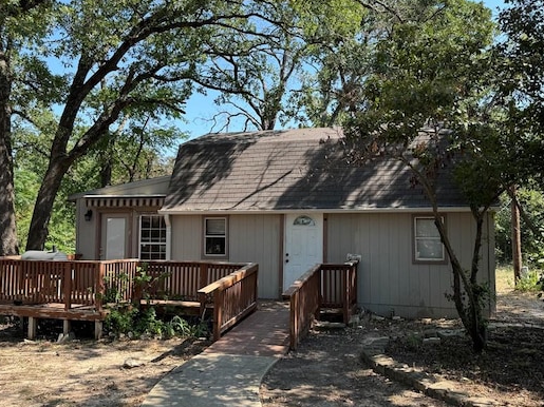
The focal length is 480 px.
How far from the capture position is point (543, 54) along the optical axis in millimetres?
6588

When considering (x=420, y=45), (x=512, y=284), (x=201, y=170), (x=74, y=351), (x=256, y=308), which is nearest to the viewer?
(x=420, y=45)

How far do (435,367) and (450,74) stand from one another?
12.8ft

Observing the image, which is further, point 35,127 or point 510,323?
point 35,127

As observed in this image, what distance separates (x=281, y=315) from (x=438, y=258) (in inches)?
147

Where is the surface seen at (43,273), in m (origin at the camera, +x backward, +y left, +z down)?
(-9.42, 4.41, 1.36)

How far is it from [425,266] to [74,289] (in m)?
7.23

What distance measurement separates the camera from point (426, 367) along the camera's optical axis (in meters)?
6.10

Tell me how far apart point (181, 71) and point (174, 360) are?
10.8m

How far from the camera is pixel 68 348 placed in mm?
8429

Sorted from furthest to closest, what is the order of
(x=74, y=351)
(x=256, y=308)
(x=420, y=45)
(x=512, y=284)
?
1. (x=512, y=284)
2. (x=256, y=308)
3. (x=74, y=351)
4. (x=420, y=45)

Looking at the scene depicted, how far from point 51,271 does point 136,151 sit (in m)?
16.2

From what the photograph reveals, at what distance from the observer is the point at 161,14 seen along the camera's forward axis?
530 inches

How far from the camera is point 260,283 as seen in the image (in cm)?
1157

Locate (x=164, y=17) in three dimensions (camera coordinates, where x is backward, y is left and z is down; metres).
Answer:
(-13.55, 3.00, -5.20)

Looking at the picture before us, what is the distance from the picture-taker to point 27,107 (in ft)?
54.8

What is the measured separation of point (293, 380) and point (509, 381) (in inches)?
102

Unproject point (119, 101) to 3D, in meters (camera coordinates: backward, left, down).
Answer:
(-14.37, 4.49, -3.01)

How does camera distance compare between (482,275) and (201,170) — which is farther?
(201,170)

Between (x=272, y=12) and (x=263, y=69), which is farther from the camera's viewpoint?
(x=263, y=69)

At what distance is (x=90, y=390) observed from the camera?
6.00 m

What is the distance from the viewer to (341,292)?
9577 millimetres

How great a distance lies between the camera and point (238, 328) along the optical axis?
8.52 metres
